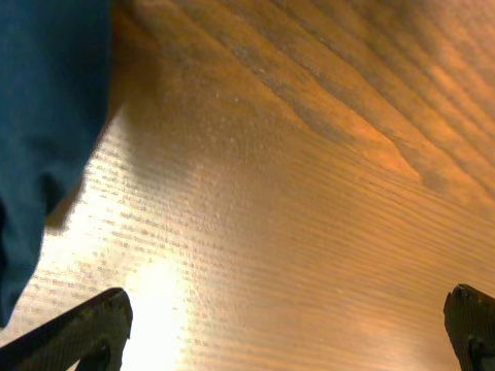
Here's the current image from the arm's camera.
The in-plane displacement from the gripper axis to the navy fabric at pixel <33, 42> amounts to 8.9 centimetres to the left and 6.6 centimetres up.
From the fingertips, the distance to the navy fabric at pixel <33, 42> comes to 12.4 centimetres.
